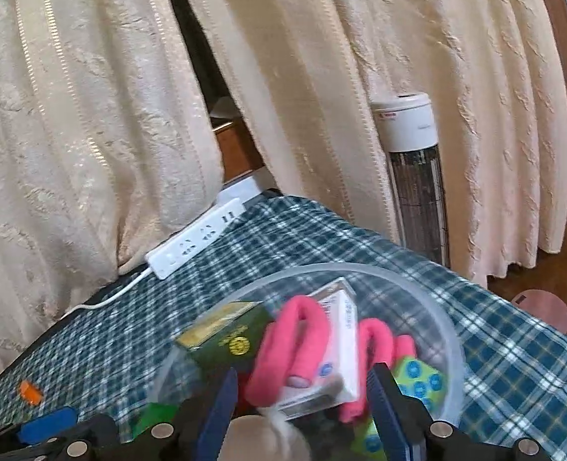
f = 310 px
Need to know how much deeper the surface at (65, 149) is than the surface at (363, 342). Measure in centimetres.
Roughly 21.8 cm.

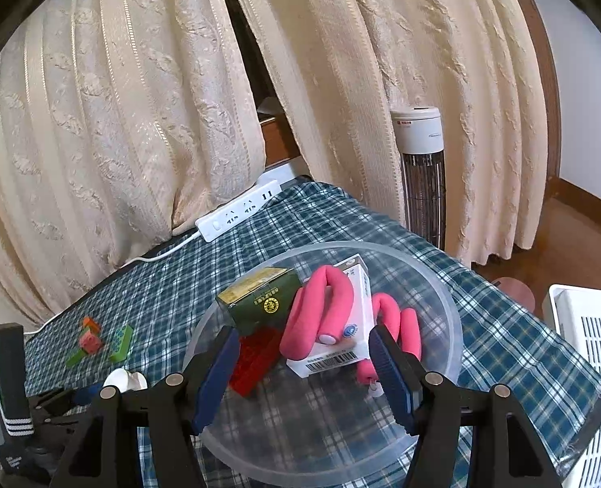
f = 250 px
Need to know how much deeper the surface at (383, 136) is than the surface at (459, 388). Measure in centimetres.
Roughly 37.6 cm.

